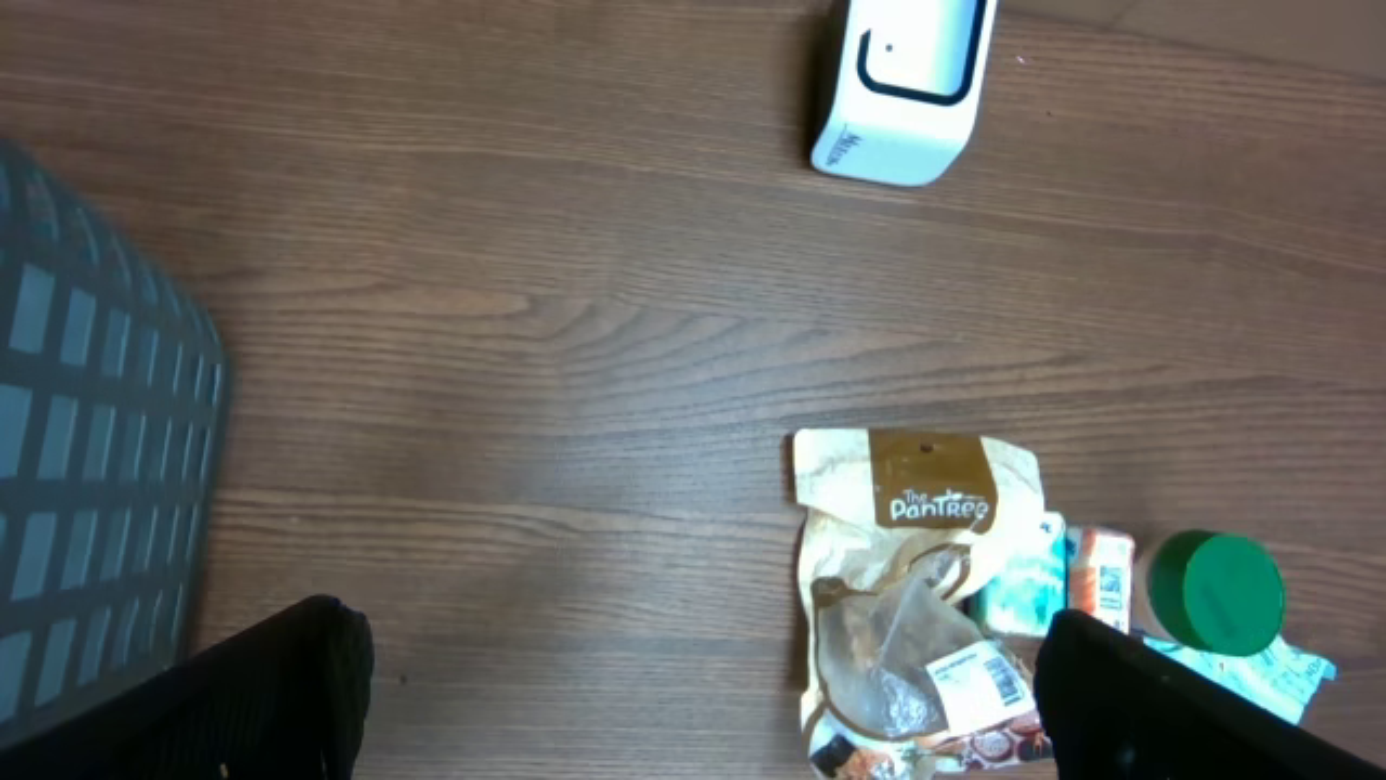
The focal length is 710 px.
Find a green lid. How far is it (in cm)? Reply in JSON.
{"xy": [1215, 573], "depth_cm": 37.9}
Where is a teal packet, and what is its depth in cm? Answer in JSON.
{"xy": [1018, 605], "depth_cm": 41.7}
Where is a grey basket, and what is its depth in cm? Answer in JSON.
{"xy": [113, 358], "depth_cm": 25.1}
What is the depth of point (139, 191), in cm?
39.2
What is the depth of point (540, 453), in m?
0.409
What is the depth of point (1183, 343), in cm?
50.0
